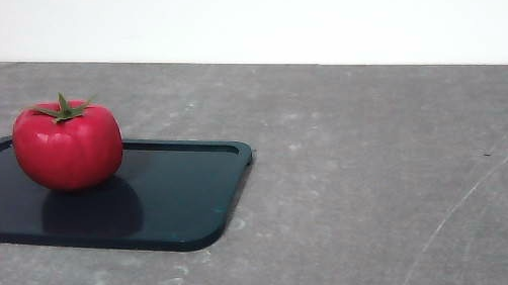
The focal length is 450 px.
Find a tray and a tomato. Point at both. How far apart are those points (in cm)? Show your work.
Tray: pixel (171, 200), depth ≈ 37.3 cm
Tomato: pixel (67, 145), depth ≈ 35.3 cm
Difference in the image plane ≈ 8.5 cm
Depth difference = 37.3 − 35.3 = 2.0 cm
Straight-line distance = √(difference in the image plane² + depth difference²) = √(8.5² + 2.0²) = 8.7 cm
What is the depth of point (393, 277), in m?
0.298
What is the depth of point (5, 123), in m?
0.517
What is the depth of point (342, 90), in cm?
58.9
